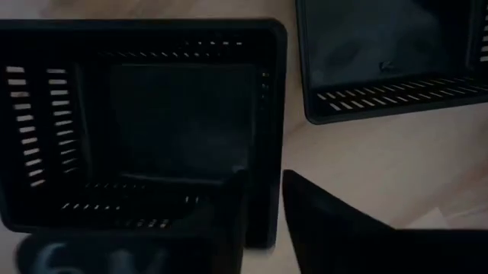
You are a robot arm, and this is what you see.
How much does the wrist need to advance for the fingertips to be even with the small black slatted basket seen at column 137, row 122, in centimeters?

About 7.6 centimeters

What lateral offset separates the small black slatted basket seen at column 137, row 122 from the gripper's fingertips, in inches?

Left 3.5 inches

